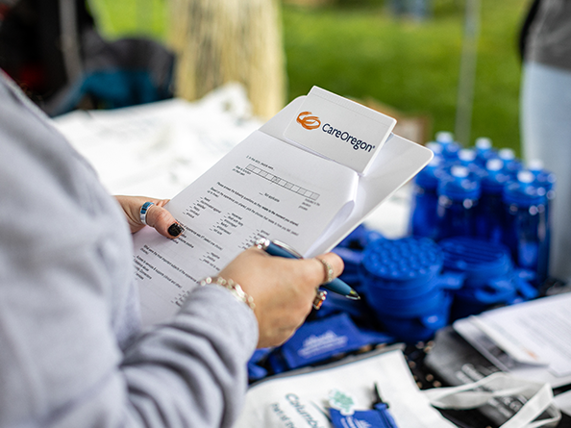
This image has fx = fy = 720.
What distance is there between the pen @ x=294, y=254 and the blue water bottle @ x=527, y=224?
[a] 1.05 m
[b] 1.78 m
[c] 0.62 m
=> c
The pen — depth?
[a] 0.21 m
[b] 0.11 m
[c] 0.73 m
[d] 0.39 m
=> c
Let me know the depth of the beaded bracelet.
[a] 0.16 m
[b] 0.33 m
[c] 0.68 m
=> c
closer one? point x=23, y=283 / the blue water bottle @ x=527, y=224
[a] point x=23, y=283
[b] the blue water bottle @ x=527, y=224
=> a
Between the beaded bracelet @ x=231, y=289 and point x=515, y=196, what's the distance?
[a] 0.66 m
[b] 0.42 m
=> a
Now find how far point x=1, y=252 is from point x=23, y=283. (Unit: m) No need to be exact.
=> 0.03 m
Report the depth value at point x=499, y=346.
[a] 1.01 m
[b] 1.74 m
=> a
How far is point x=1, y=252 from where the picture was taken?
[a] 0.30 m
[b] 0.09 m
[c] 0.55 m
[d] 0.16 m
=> c
